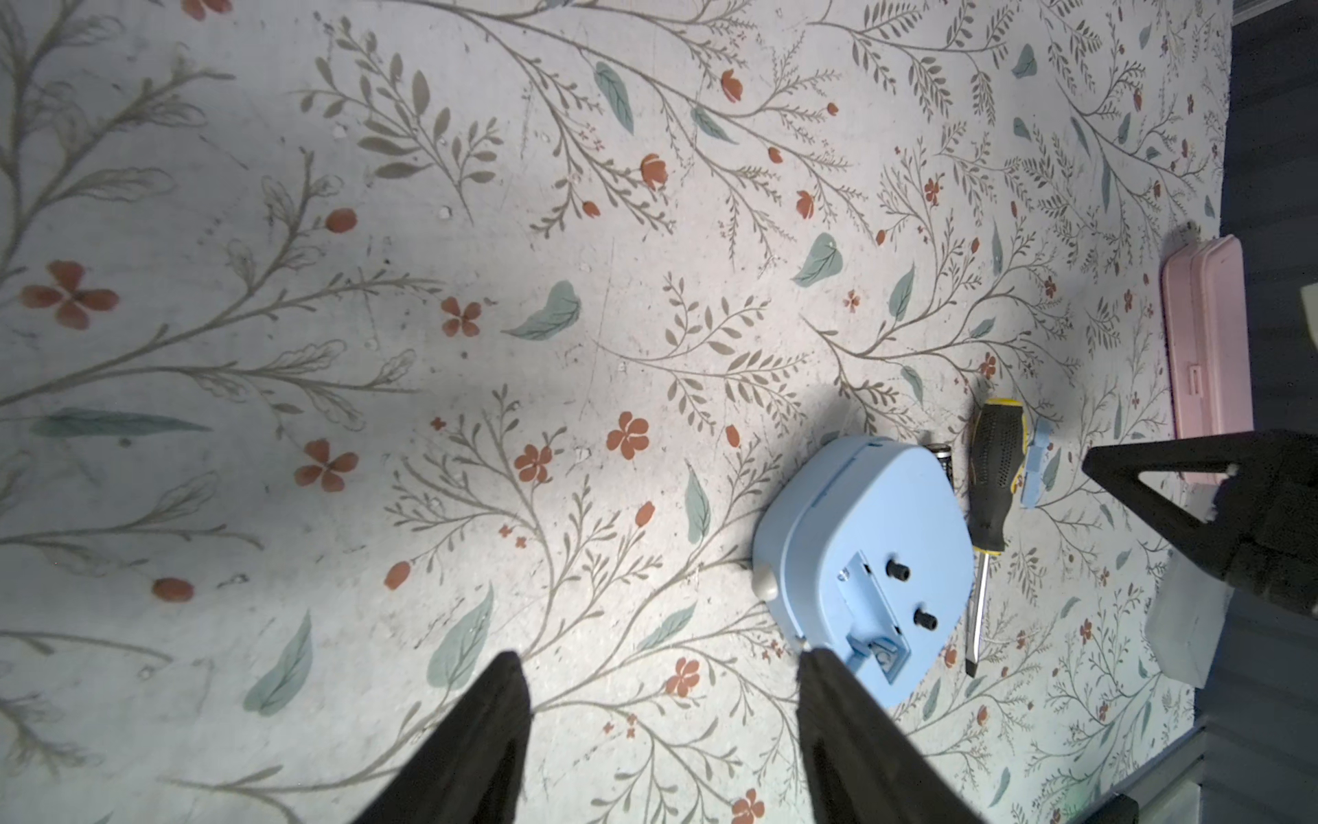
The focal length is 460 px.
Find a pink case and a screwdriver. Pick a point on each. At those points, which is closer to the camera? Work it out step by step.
Pink case: at (1205, 270), depth: about 37.2 cm
Screwdriver: at (999, 424), depth: about 25.3 cm
Compare the depths: 25.3 < 37.2
Answer: screwdriver
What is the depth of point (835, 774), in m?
0.08
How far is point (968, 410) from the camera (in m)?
0.27
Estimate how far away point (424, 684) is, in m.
0.14
